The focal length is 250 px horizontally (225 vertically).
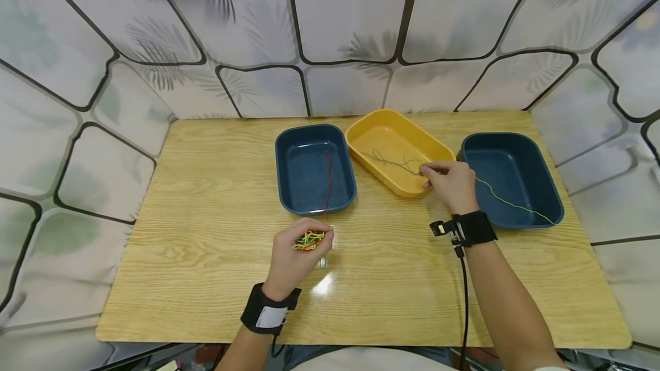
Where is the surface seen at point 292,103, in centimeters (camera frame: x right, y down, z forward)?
(-9.3, -22.8, 62.3)

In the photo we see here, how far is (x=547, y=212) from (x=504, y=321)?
0.300 metres

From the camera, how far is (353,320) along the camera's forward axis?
47.4 cm

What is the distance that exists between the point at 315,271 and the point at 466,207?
319mm

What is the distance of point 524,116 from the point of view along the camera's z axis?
66.8cm

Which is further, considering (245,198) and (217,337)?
(245,198)

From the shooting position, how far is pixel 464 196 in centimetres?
41.0

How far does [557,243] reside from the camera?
521mm

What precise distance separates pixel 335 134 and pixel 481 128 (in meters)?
0.401

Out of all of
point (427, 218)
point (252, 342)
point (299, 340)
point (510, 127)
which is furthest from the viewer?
point (510, 127)

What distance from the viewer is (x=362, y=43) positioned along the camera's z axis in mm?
476

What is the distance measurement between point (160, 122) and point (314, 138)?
424mm

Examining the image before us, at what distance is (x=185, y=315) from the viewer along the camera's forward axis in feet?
1.601

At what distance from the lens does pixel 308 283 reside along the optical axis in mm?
502

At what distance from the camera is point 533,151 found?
55.6 centimetres

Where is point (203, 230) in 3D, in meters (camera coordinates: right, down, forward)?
(-0.286, 0.115, 0.564)

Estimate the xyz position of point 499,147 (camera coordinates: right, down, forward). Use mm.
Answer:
(422, -104, 614)

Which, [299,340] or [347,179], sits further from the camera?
[347,179]

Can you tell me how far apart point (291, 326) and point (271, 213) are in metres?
0.259

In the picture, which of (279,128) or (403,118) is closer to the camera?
(403,118)

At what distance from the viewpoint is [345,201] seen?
1.887ft

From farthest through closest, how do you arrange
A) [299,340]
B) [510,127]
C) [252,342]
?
[510,127] → [299,340] → [252,342]

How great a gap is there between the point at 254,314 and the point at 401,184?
0.415 m
